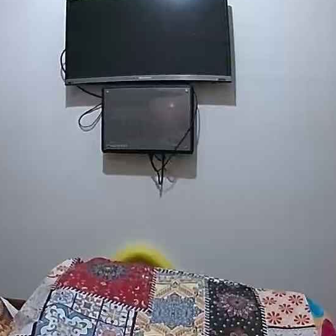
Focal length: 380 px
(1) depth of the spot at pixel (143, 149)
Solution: 162 cm.
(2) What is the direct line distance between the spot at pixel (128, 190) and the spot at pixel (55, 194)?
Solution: 35 cm.
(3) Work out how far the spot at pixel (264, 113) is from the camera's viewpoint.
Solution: 163 cm.
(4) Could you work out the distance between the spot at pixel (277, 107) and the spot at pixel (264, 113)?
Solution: 7 cm.
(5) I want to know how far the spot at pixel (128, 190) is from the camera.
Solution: 170 cm.
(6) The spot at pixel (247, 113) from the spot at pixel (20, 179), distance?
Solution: 110 cm.
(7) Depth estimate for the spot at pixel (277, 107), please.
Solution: 163 cm.
